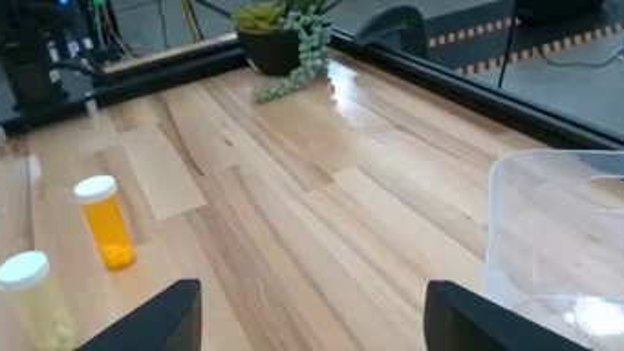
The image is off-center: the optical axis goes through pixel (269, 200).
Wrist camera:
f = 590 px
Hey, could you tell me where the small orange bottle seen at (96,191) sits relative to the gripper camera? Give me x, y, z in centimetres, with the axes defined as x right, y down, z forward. (-10.7, -0.7, 37.5)
